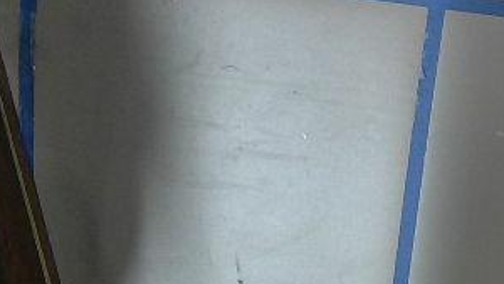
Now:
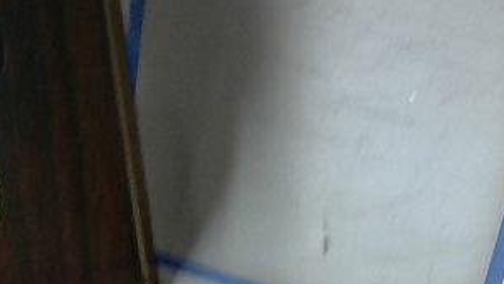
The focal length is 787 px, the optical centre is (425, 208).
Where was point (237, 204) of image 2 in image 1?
[148, 262]
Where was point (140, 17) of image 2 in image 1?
[28, 99]
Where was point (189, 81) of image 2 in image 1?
[85, 153]
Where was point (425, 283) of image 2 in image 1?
out of view
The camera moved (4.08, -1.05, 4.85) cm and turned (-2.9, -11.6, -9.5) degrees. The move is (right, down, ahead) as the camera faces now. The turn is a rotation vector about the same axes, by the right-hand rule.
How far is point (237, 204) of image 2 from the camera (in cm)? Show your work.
In image 1: (148, 262)
Lens distortion: small
With the camera's turn undone = (148, 262) rotated by (2.9, 11.6, 9.5) degrees = (315, 189)
Disparity in x = 315 - 237 = 78 px
Pixels from centre = 315 - 425 = -110 px
Depth = (focal length * move right - pixels from centre * move ahead) / disparity = (787 * 4.08 - (-110) * 4.85) / 78 = (3210.96 - (-533.5)) / 78 = 3744.46 / 78 = 48.0 cm
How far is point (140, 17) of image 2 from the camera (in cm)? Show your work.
In image 1: (28, 99)
Lens distortion: small
With the camera's turn undone = (28, 99) rotated by (2.9, 11.6, 9.5) degrees = (233, 20)
Disparity in x = 233 - 140 = 93 px
Pixels from centre = 233 - 425 = -192 px
Depth = (focal length * move right - pixels from centre * move ahead) / disparity = (787 * 4.08 - (-192) * 4.85) / 93 = (3210.96 - (-931.2)) / 93 = 4142.16 / 93 = 44.5 cm
